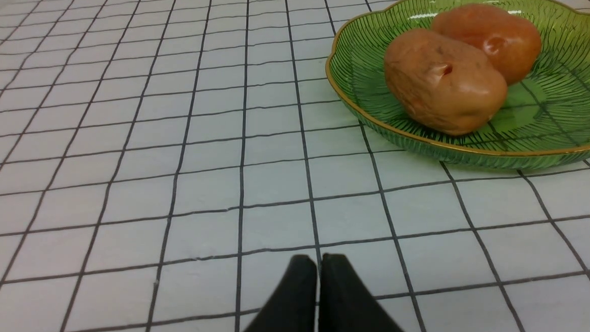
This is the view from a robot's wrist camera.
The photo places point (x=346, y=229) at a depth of 0.288 metres.
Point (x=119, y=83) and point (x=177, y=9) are 0.174 metres apart.
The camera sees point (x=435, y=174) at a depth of 0.319 metres.
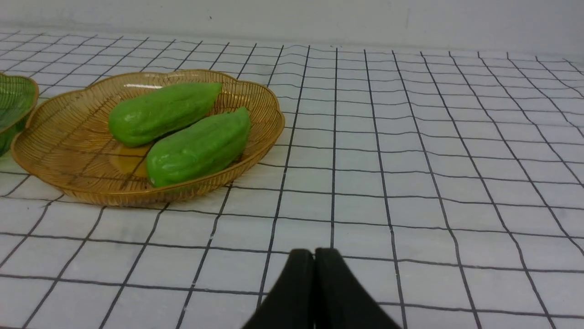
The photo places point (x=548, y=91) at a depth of 0.587 metres.
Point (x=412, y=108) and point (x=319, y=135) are 0.144 metres apart.
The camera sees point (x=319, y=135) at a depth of 0.472 metres.
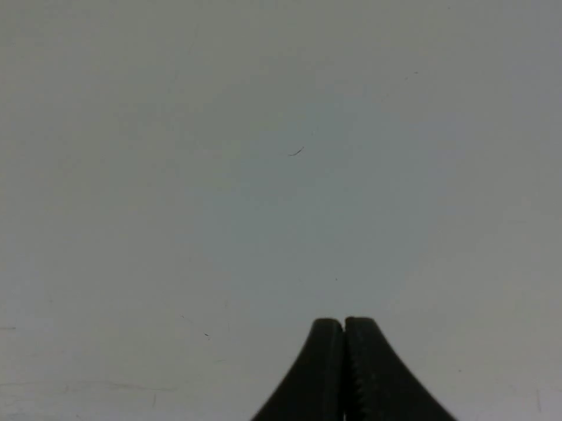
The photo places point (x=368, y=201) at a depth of 0.286 metres.
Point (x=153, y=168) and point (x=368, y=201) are 0.118 metres apart.
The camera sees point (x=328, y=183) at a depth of 0.288 metres.
